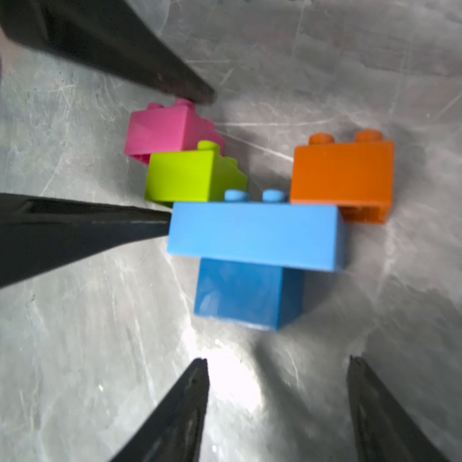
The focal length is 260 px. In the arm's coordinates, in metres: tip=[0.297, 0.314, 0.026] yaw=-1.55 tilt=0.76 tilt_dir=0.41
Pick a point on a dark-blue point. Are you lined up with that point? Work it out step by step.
Dark-blue point: pixel (245, 292)
Where the gripper would land if it went straight down: (282, 363)
Error right in the image ≈ -0.003 m
Error up in the image ≈ 0.027 m
Image right, in the arm's axes = (cos(yaw), sin(yaw)) = (cos(-1.55), sin(-1.55)) = (0.021, -1.000)
Image up, in the arm's axes = (-sin(yaw), cos(yaw)) = (1.000, 0.021)
Move = error right × image right + error up × image up = -0.003 × (0.021, -1.000) + 0.027 × (1.000, 0.021) = (0.027, 0.004) m
Goal = tip + move = (0.297, 0.314) + (0.027, 0.004) = (0.324, 0.318) m
Length of the move = √(0.027² + 0.004²) = 0.027 m
Lined up (within 0.02 m)? 0.027 ≥ 0.02, so no
